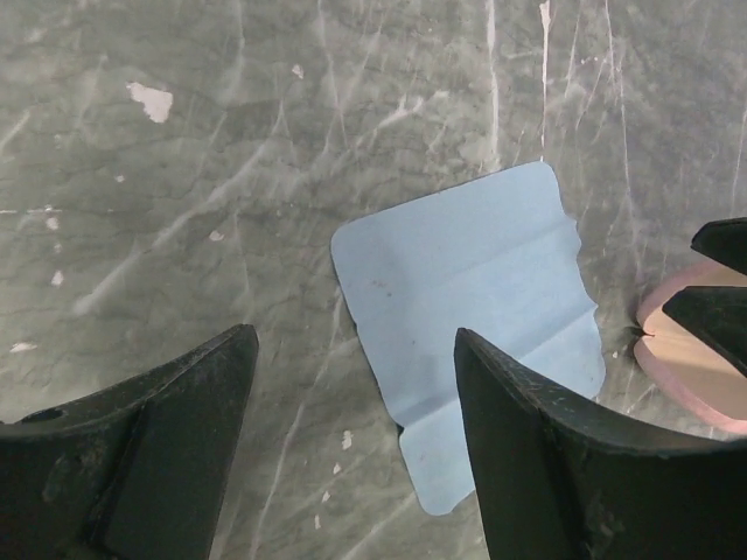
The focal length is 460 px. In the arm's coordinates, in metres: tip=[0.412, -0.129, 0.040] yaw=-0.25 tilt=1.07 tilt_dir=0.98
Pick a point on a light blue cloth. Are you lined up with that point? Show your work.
Light blue cloth: at (475, 256)
Spot straight below the gripper: (337, 338)
Offset right in the image ≈ 0.069 m
Offset up in the image ≈ 0.037 m
Image right, in the arm's axes = (cos(yaw), sin(yaw)) = (cos(-0.25), sin(-0.25)) = (0.969, -0.247)
Image up, in the arm's axes = (-sin(yaw), cos(yaw)) = (0.247, 0.969)
Move = offset right · image right + offset up · image up = 0.069 · (0.969, -0.247) + 0.037 · (0.247, 0.969) = (0.076, 0.019) m
Target = tip + move = (0.412, -0.129) + (0.076, 0.019) = (0.488, -0.110) m
Length of the move = √(0.076² + 0.019²) = 0.078 m
Lined up (within 0.02 m)? 0.078 ≥ 0.02, so no
